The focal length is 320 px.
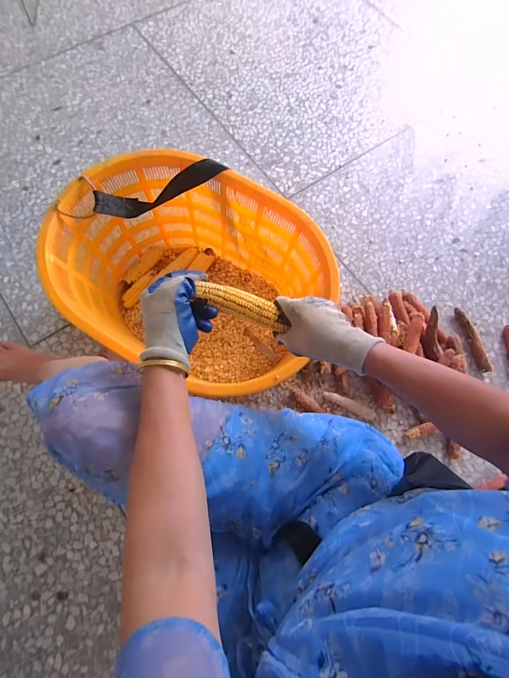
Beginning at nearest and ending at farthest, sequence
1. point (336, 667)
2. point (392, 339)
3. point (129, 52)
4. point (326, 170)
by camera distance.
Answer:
1. point (336, 667)
2. point (392, 339)
3. point (326, 170)
4. point (129, 52)

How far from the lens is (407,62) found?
58.74 inches

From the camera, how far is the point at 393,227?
110.6 centimetres

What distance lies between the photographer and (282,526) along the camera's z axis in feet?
1.316

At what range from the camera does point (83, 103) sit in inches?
48.32

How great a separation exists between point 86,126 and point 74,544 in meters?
1.369

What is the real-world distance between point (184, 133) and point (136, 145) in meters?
0.182

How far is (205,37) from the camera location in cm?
135.9

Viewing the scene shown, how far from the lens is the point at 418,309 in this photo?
38.70 inches

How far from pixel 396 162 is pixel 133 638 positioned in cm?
142.5

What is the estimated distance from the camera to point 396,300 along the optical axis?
0.956 m

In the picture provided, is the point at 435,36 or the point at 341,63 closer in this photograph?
the point at 341,63

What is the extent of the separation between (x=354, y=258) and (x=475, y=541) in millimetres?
971

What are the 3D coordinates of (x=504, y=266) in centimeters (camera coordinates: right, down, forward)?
(83.9, -24.2, 108.1)

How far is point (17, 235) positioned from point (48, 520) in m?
0.864

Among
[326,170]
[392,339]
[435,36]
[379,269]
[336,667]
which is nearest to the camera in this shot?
[336,667]

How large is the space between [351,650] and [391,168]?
135.3 cm

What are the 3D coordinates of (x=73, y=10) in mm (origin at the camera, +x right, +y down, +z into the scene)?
(-778, -1410, 1384)

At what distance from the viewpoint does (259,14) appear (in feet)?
4.664

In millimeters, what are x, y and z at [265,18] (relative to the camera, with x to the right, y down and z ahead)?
(49, -1408, 1416)

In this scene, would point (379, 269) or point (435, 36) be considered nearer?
point (379, 269)

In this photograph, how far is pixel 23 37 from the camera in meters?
1.319

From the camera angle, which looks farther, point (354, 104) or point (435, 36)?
point (435, 36)
